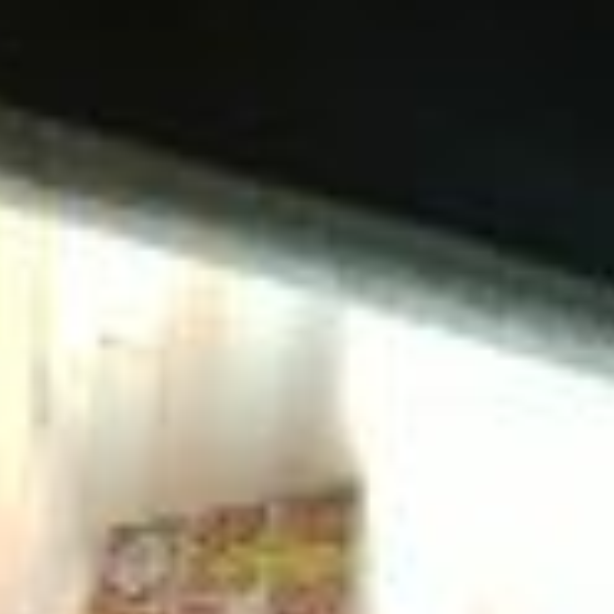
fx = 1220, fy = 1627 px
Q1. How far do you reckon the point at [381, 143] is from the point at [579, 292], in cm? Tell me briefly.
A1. Roughly 3.2cm.

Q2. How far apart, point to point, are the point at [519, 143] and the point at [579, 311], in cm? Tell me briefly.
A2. Estimated: 2.7cm.

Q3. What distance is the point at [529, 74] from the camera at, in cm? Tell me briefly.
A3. Approximately 18.8cm.

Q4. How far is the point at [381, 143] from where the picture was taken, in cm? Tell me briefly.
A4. Maybe 17.0cm.

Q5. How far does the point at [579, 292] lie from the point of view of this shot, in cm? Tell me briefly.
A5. About 15.9cm from the camera.

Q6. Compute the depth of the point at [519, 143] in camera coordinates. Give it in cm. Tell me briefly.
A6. 17.6cm from the camera.

